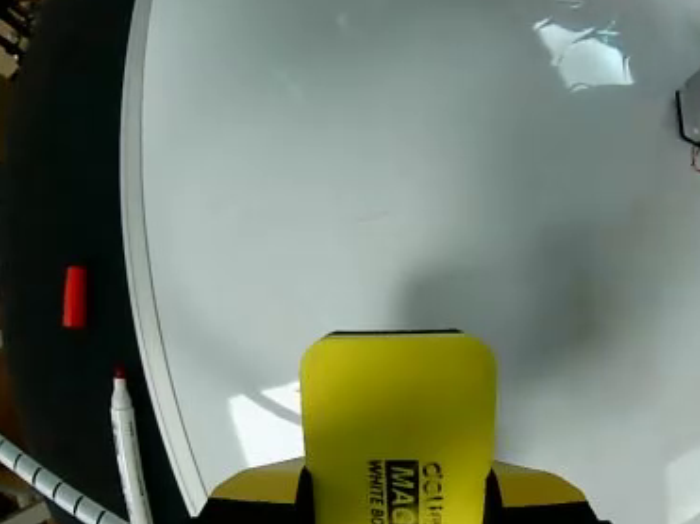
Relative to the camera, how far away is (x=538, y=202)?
18.0 centimetres

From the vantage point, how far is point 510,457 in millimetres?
166

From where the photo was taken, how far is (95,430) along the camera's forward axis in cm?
20.6

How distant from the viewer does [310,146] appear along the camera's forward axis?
19.9 centimetres

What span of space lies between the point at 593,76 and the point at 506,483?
0.222 m

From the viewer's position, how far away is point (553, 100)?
18.5 centimetres

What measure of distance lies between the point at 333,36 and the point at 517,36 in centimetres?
10.8

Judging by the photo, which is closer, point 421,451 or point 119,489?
point 421,451

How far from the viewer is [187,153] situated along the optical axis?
210 mm

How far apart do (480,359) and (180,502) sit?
20.8cm

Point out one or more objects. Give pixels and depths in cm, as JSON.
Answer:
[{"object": "eraser", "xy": [399, 475], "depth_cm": 8.7}]

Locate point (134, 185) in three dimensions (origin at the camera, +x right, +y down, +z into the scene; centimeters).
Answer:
(-13.1, -4.8, 21.4)

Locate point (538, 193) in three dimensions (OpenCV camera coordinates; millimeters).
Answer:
(93, -36, 180)

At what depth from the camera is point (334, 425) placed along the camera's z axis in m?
0.091

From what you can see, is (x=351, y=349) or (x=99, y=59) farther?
(x=99, y=59)

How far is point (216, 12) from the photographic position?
225 millimetres

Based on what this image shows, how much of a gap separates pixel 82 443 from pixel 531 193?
0.319 meters

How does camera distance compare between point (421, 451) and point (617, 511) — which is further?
point (617, 511)
